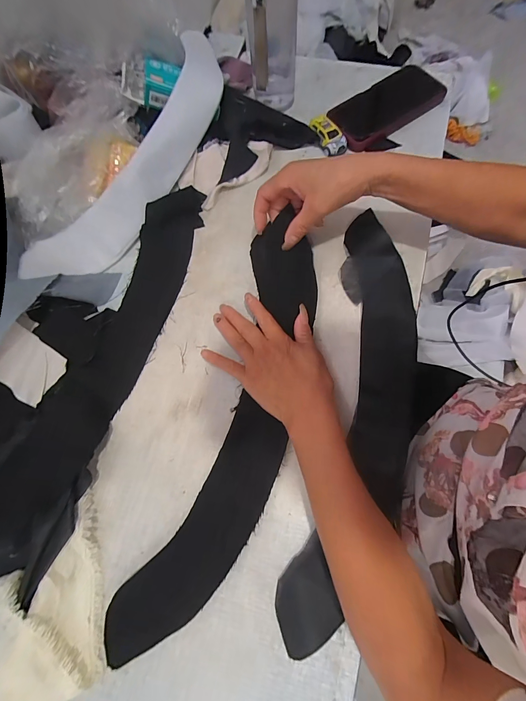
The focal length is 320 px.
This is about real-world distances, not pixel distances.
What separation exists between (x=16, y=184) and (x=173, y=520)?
43.6cm

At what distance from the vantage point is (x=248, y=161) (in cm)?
43.4

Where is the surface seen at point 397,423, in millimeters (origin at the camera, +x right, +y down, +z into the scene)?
(220, 119, 519)

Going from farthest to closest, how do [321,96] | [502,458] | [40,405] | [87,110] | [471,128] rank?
[471,128], [321,96], [87,110], [40,405], [502,458]

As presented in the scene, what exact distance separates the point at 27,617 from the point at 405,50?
1.38m

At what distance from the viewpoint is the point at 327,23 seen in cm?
95.5

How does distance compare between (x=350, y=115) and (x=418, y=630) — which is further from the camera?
(x=350, y=115)

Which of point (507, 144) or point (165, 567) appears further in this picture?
point (507, 144)

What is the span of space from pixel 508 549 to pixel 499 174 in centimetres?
31.5

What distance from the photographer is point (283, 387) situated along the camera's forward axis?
30.8 cm

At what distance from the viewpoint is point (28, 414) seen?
0.33 meters

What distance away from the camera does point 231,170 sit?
1.447 feet

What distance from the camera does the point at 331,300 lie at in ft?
1.25

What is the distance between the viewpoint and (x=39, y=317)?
1.147ft

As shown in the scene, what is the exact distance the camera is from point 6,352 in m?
0.32

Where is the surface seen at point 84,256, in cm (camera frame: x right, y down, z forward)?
(-22.4, -11.8, 39.8)

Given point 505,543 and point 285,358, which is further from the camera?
point 285,358

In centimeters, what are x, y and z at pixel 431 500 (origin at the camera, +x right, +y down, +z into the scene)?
(17.9, 15.9, 33.6)

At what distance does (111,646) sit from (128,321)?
324 mm

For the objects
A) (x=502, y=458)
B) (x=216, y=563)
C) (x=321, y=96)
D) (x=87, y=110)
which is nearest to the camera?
(x=502, y=458)

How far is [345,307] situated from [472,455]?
193 mm

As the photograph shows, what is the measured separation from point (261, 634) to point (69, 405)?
0.957ft

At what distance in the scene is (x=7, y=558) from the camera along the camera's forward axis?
30.7 centimetres
